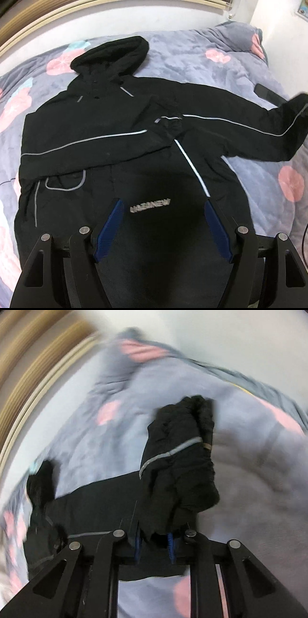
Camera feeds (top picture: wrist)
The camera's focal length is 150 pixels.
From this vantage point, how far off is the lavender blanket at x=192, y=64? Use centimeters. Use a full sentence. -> The lavender blanket at x=192, y=64 has a depth from the camera of 45.4 cm.
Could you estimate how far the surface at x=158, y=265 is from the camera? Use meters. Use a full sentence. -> From the viewpoint of this photo, the surface at x=158, y=265 is 0.196 m away.
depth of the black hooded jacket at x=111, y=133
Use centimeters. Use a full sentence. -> The camera is separated from the black hooded jacket at x=111, y=133 by 31.6 cm.
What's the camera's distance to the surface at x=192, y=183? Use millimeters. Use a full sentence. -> From the lens, the surface at x=192, y=183 is about 270 mm away.
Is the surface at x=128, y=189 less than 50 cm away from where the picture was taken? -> Yes
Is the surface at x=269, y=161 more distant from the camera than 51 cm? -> No
